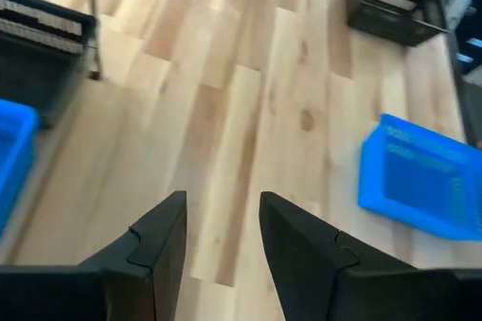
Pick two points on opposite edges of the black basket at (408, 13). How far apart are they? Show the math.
Physical span ≈ 16.0 cm
Opposite edges: (347, 13), (443, 13)
Span in the image = 443 − 347 = 96 px
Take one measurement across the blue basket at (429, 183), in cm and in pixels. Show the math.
Physical span ≈ 11.6 cm
Opposite edges: (419, 227), (452, 139)
Span in the image = √((452 − 419)² + (227 − 139)²) = 94 px
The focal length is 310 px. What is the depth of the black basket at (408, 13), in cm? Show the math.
Depth = focal length × physical span / span in the image = 310 × 16.0 / 96 = 51.7 cm
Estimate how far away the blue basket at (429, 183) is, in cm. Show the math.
Depth = focal length × physical span / span in the image = 310 × 11.6 / 94 = 38.3 cm
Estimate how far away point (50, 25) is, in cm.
30.7
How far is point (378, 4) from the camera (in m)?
0.550
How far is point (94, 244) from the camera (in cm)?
29.9
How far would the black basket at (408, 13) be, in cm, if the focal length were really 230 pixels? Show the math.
Depth = focal length × physical span / span in the image = 230 × 16.0 / 96 = 38.3 cm
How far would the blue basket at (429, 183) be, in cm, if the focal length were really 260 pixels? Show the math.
Depth = focal length × physical span / span in the image = 260 × 11.6 / 94 = 32.1 cm
